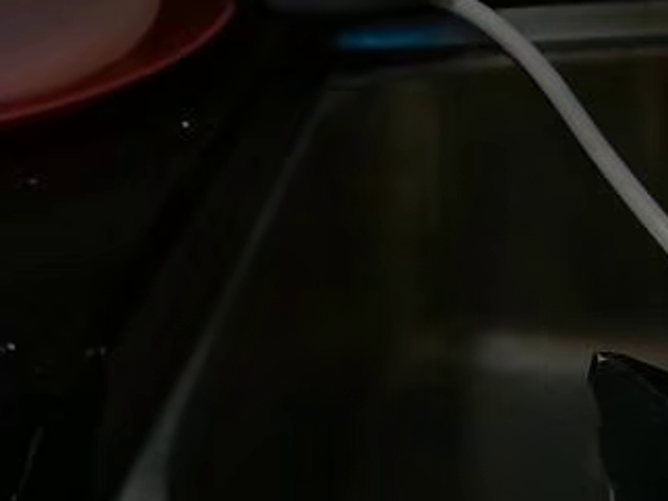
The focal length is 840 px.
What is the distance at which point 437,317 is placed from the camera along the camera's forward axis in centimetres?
47.6

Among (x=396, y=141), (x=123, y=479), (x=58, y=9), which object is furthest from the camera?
(x=396, y=141)

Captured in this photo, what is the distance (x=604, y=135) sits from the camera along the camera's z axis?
17.03 inches

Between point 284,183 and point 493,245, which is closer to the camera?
point 284,183

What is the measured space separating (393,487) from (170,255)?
0.236 m

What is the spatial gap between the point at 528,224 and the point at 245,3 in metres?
0.191

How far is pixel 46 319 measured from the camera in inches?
7.72

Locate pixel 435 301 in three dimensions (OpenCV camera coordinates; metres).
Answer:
(0.055, 0.028, 0.470)

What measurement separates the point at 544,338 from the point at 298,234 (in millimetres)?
205

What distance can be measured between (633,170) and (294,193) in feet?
0.654

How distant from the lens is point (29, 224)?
0.799ft

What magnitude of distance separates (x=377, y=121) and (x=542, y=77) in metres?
0.083

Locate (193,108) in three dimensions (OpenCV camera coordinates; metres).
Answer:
(-0.055, -0.055, 0.319)

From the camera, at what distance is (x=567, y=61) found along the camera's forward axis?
0.426 metres

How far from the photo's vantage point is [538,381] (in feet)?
1.565

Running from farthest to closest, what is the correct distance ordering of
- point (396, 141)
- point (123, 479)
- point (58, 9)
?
point (396, 141), point (58, 9), point (123, 479)

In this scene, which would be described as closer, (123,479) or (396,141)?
(123,479)

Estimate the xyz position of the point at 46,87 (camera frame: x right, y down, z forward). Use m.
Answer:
(-0.116, -0.066, 0.328)

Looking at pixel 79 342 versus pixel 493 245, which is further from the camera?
pixel 493 245

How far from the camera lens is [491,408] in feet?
1.542

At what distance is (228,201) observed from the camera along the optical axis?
286mm

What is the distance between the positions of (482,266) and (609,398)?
1.184 ft

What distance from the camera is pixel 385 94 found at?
16.69 inches
